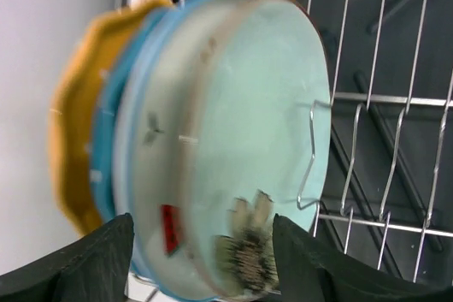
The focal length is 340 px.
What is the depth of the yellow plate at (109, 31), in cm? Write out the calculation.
Actual size ~ 11.8 cm
Edge pixels: (61, 209), (126, 8)
Apparent size = sqrt((126 - 61)**2 + (209 - 8)**2) = 211 px
Depth = focal length * actual size / apparent size = 340 * 11.8 / 211 = 19.0 cm
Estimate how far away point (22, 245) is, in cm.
36.5
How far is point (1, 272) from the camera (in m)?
0.342
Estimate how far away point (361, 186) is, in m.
0.304
